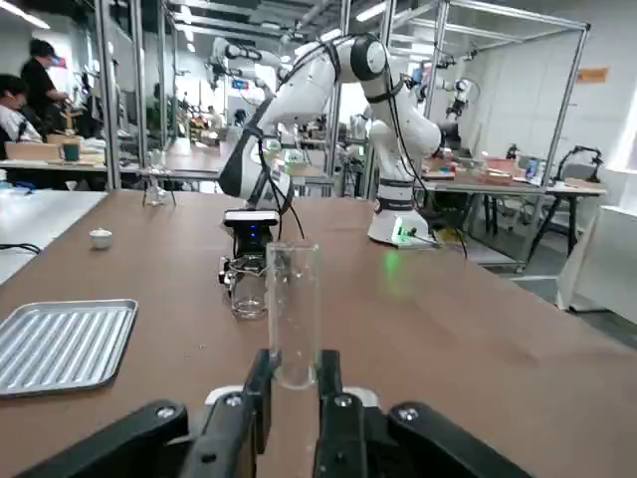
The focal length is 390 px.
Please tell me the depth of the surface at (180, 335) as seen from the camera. approx. 66.3 cm
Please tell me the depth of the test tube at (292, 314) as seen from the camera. approx. 13.6 cm
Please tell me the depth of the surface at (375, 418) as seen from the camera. approx. 11.1 cm
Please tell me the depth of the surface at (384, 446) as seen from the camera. approx. 9.8 cm
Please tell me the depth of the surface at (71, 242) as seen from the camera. approx. 102.9 cm
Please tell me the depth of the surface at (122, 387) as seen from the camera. approx. 52.7 cm
